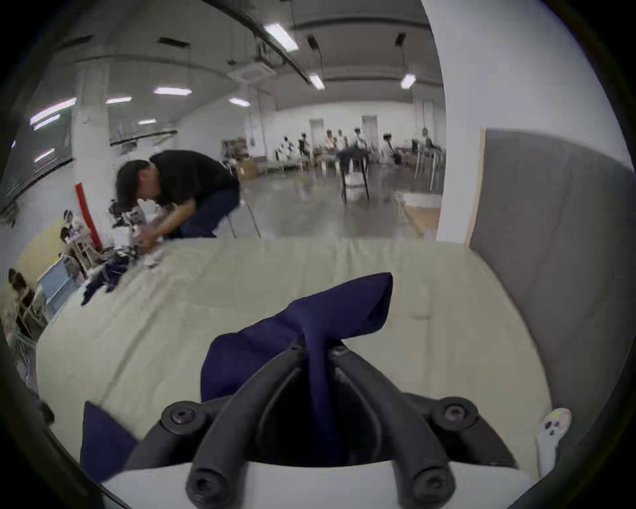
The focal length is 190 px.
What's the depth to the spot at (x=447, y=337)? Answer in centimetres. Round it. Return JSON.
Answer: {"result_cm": 27}
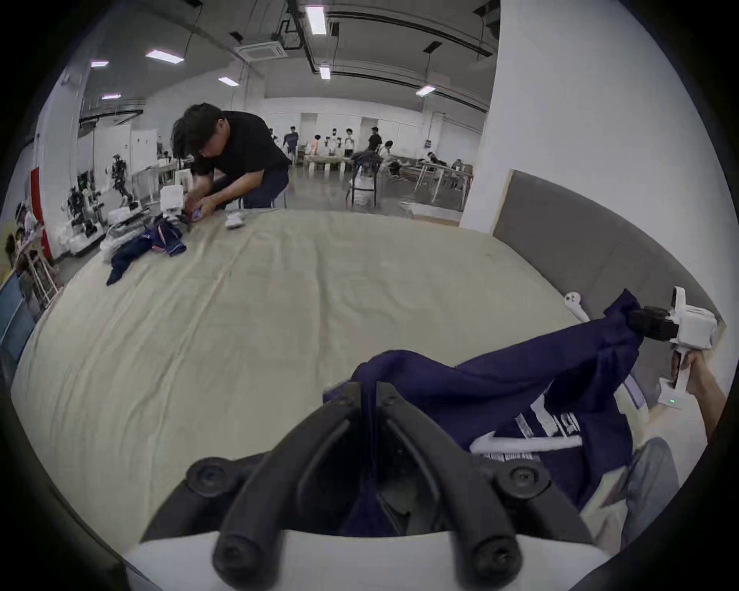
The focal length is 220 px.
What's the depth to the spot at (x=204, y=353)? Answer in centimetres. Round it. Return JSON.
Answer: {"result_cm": 27}
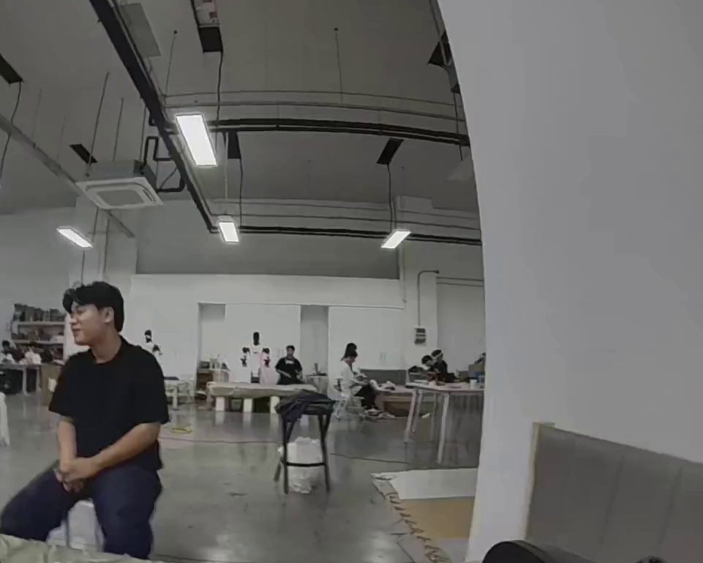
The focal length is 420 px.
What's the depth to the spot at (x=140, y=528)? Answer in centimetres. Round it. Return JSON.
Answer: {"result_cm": 102}
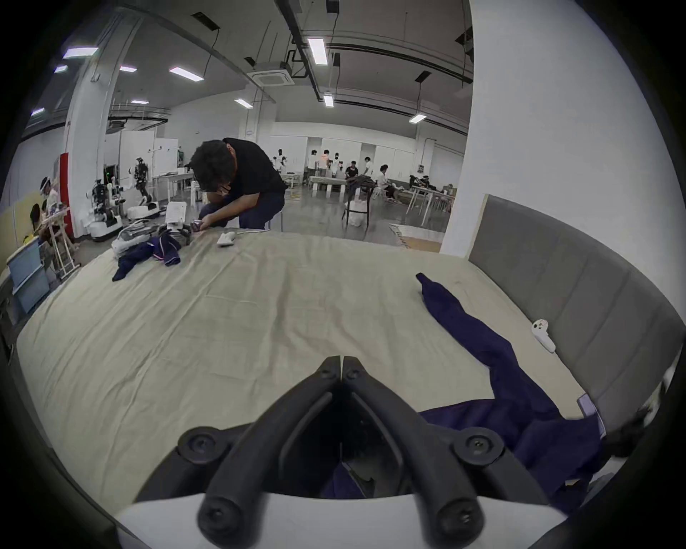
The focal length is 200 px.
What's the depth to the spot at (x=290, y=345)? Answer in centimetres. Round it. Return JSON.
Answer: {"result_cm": 38}
